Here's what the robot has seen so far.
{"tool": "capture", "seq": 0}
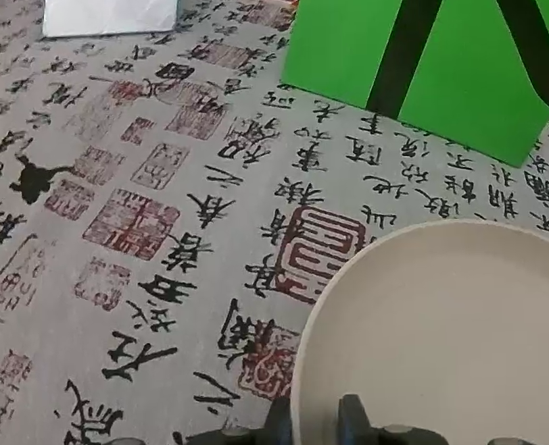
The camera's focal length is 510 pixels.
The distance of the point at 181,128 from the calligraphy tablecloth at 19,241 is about 116 mm.
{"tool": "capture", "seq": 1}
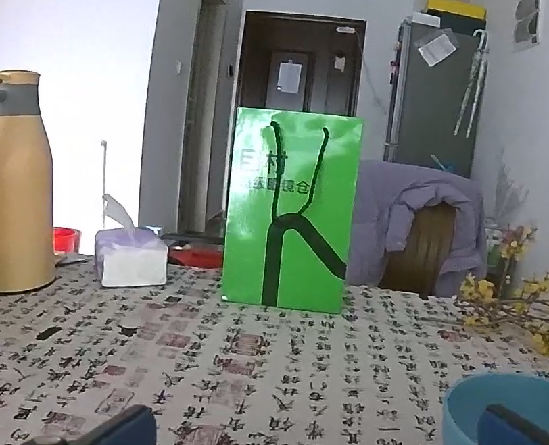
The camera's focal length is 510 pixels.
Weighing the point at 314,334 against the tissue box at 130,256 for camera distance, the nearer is the point at 314,334.
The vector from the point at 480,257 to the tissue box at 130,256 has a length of 1028 mm.
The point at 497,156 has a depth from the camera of 2739 mm.
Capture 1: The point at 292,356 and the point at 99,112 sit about 2853 mm from each other.
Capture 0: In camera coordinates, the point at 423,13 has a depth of 286 mm.
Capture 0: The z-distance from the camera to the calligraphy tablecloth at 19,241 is 212 mm.
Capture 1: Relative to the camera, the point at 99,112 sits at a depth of 3048 mm.
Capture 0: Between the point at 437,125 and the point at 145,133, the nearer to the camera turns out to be the point at 145,133.
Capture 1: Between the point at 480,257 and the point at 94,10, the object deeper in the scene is the point at 94,10.
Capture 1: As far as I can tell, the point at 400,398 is 497 mm from the camera.
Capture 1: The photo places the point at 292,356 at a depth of 583 mm.
